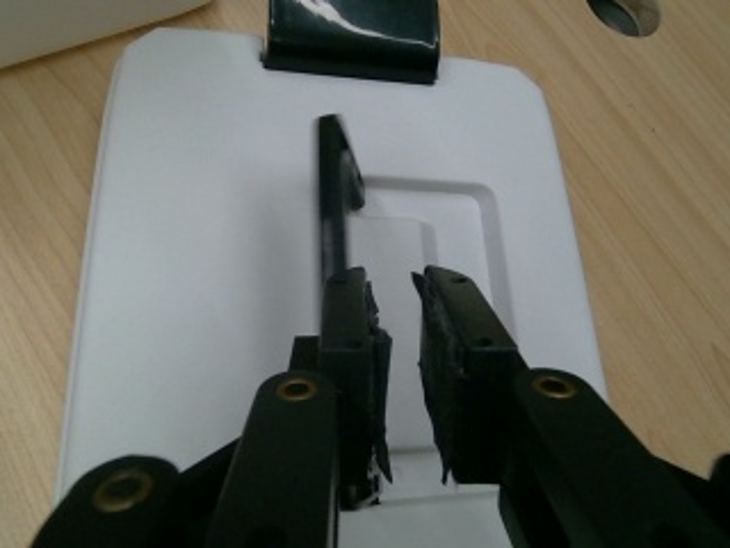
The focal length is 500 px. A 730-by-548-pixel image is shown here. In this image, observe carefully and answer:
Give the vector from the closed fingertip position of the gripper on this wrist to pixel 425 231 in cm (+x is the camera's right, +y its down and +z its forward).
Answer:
(1.6, -2.2, 7.3)

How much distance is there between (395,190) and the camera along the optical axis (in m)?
0.188

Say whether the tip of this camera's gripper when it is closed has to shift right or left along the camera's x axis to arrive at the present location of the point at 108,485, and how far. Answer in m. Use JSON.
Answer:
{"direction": "left", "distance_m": 0.036}

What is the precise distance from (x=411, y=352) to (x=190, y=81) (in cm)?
12.5

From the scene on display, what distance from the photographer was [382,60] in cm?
19.0

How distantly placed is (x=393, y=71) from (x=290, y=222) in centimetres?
7.5

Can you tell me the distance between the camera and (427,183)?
7.44 inches

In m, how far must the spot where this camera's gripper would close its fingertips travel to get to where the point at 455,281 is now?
0.020

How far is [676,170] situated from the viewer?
257mm

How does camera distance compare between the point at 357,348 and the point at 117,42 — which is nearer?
the point at 357,348

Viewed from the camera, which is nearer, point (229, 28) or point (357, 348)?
point (357, 348)

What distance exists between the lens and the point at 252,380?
0.498ft

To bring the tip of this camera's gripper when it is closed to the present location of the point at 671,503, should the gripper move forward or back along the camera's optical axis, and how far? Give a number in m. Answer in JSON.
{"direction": "back", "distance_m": 0.061}

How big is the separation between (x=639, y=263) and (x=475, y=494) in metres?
0.142

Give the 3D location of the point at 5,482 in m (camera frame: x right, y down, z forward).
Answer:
(-0.112, 0.065, 0.151)

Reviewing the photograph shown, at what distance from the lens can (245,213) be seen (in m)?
0.168

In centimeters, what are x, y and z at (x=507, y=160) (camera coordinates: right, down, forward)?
(5.7, -4.5, 19.9)

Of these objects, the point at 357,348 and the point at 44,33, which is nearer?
the point at 357,348

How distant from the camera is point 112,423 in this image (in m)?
0.139

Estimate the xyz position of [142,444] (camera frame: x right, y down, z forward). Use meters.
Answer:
(-0.063, 0.048, 0.139)

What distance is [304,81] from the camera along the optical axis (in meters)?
0.189

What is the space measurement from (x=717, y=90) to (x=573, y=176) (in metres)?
0.122

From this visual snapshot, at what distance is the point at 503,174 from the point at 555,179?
2.3 cm

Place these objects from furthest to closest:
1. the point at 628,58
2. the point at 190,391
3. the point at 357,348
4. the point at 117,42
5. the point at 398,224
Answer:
the point at 628,58
the point at 117,42
the point at 398,224
the point at 190,391
the point at 357,348

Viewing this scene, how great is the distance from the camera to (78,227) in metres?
0.180

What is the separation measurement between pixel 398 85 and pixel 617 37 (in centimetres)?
16.1

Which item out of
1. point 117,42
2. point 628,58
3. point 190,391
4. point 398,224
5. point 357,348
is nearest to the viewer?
point 357,348
